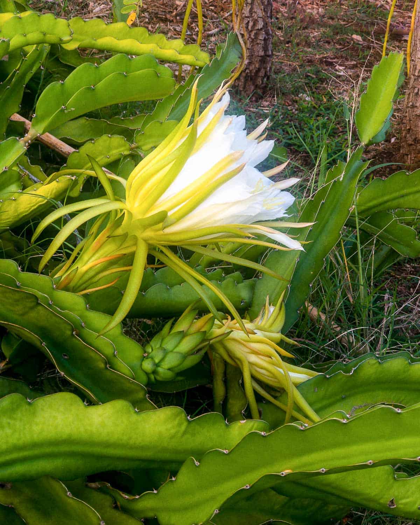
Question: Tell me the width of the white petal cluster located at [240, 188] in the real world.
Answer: 15.6 centimeters.

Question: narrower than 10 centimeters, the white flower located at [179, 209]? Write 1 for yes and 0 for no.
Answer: 0

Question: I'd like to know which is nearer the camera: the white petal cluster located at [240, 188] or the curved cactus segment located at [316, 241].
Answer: The white petal cluster.

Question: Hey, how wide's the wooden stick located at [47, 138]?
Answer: 1.8 centimeters.

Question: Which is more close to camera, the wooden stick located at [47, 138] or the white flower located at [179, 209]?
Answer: The white flower.

